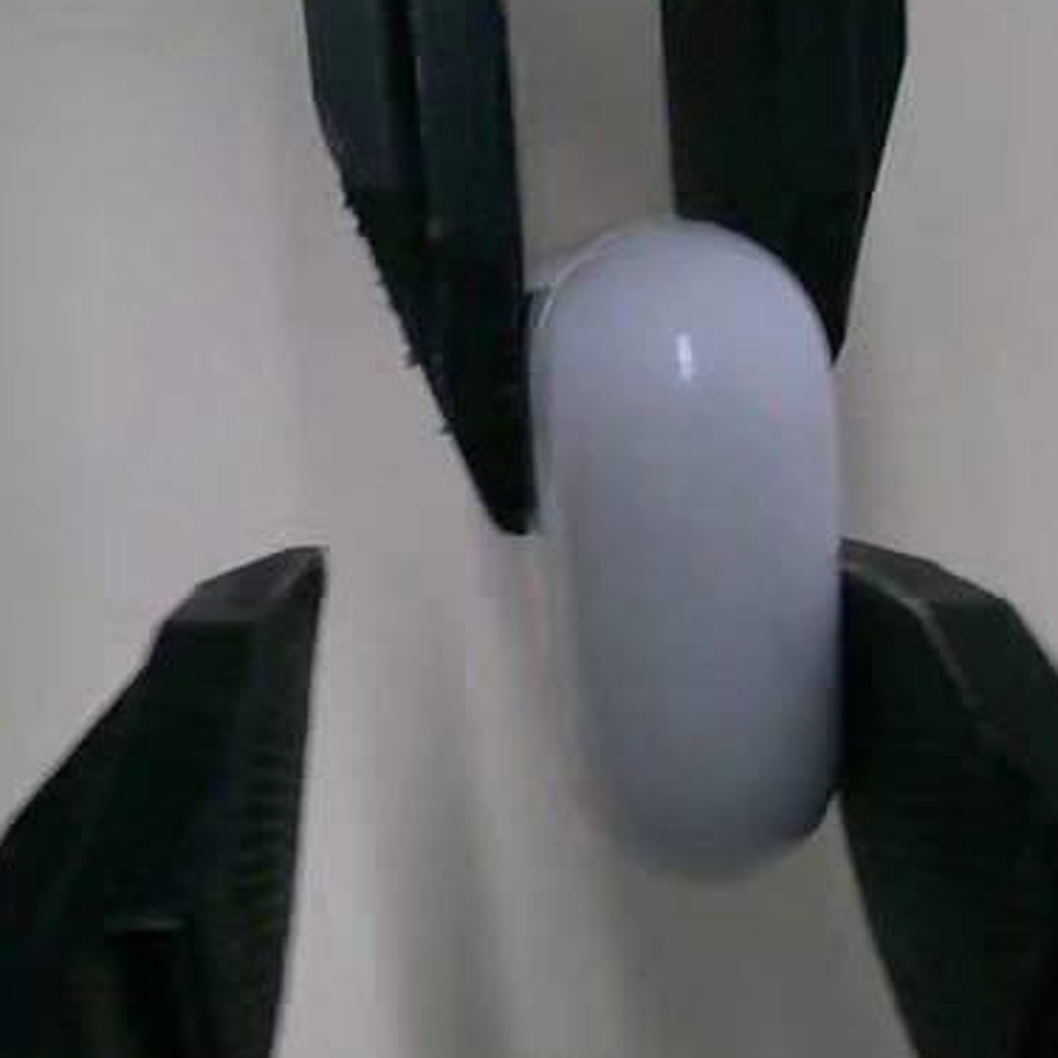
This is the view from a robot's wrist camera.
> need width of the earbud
2.1 cm.
